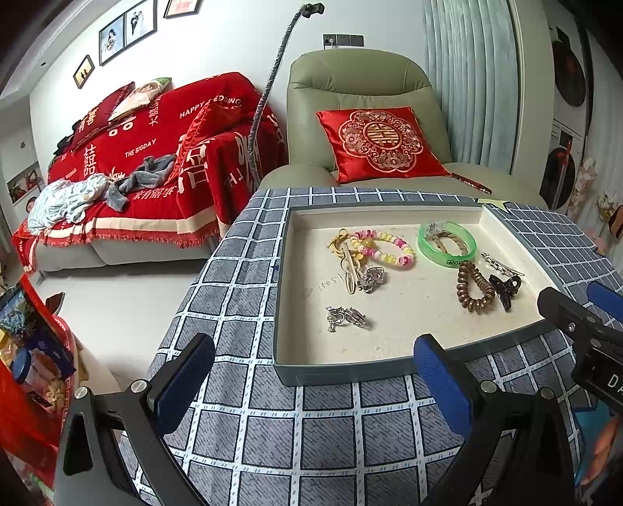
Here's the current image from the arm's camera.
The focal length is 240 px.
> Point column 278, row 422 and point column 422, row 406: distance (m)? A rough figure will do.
Close to 0.10 meters.
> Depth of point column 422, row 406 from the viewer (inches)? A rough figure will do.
I'd estimate 5 inches.
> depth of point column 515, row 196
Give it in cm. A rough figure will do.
The depth is 56 centimeters.
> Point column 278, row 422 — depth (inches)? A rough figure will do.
Its depth is about 5 inches.
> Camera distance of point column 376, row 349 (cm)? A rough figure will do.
About 17 centimeters.
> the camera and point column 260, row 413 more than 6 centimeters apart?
Yes.
